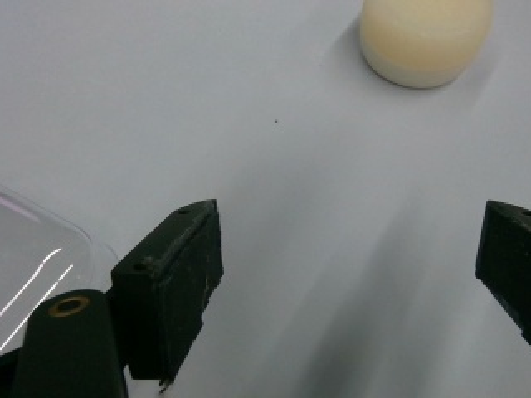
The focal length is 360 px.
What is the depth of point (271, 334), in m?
0.149
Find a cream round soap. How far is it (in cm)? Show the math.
Position in the image: (427, 40)
Edge pixels: (360, 43), (482, 43)
Apparent span = 482 - 360 = 122 px
Physical span: about 6.1 cm
Distance from the camera = focal length * physical span / apparent span = 360 * 6.1 / 122 = 18.0 cm
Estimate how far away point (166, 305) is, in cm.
6.8
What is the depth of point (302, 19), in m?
0.222
